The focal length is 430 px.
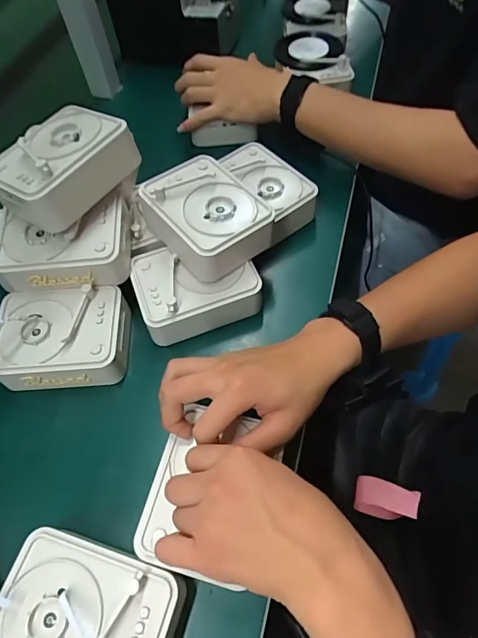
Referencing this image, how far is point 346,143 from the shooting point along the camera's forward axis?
0.50 meters

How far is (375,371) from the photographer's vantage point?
0.38 metres

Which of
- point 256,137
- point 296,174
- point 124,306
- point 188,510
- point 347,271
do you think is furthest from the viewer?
point 347,271

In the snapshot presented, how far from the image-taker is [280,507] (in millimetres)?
257

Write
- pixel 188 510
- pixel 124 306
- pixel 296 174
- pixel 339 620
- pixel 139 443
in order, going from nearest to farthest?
pixel 339 620 < pixel 188 510 < pixel 139 443 < pixel 124 306 < pixel 296 174

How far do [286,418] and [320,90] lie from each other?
40.4cm

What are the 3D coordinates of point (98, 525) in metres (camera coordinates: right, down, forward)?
(-0.124, 0.181, 0.373)

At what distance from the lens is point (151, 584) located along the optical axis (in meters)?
0.31

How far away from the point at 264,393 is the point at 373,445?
297mm

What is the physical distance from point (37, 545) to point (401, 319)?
347 millimetres

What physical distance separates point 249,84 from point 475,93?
26.3 centimetres

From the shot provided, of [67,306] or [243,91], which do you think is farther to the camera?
[243,91]

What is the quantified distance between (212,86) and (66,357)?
405mm

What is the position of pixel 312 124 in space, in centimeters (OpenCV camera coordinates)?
(8.7, -23.3, 51.4)

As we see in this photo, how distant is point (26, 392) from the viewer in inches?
17.15

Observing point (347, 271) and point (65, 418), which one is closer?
point (65, 418)

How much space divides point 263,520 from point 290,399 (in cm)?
10.1

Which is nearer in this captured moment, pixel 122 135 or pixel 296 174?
pixel 122 135

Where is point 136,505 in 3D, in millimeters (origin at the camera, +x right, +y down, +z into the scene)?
(-92, 166, 381)

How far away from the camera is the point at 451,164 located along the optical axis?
46.0 centimetres

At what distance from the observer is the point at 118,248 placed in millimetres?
422

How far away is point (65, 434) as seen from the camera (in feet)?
1.38

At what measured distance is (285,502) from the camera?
0.853 feet
